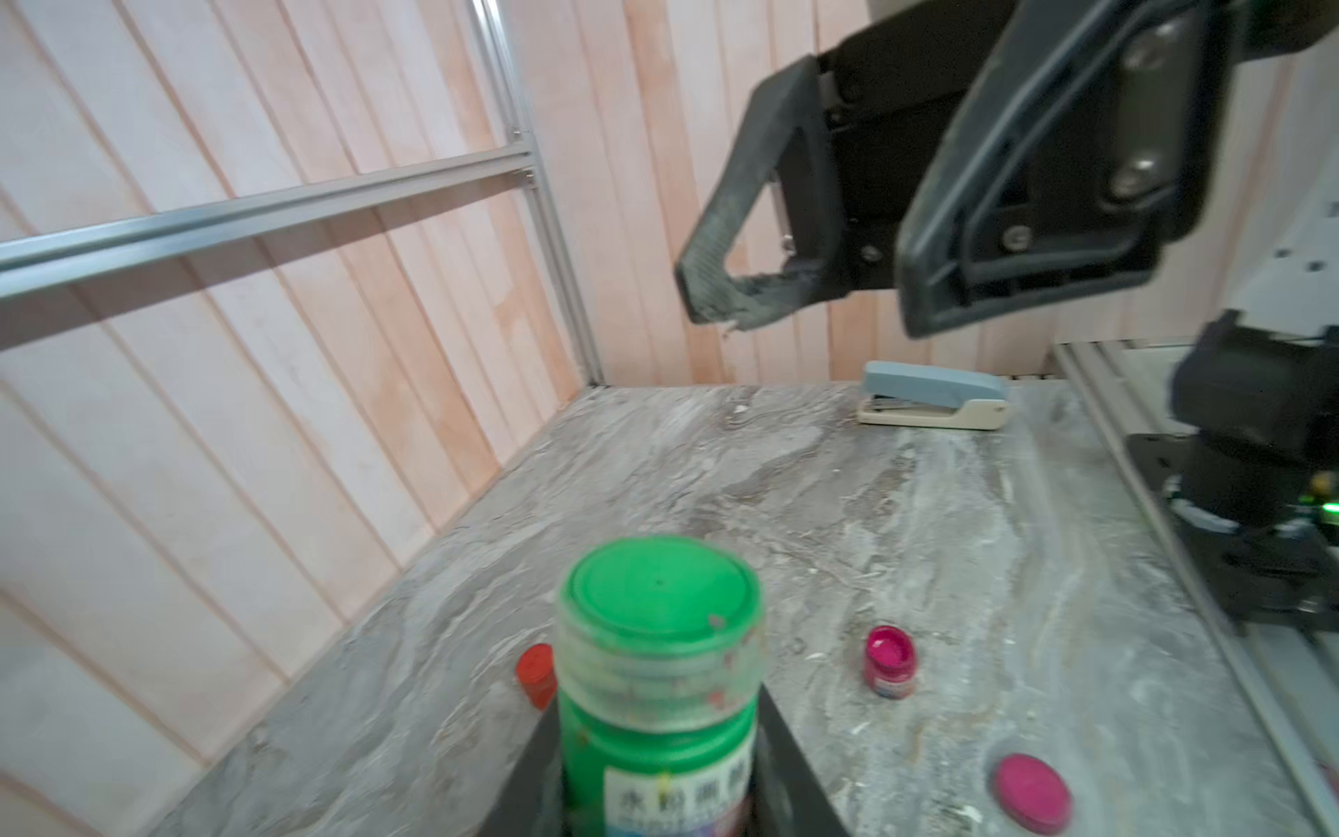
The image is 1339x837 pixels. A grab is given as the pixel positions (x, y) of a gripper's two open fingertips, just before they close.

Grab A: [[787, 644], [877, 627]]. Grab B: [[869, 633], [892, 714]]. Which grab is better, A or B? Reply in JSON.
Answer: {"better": "B", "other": "misses"}

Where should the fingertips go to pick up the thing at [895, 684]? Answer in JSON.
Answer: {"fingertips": [[849, 661], [932, 681]]}

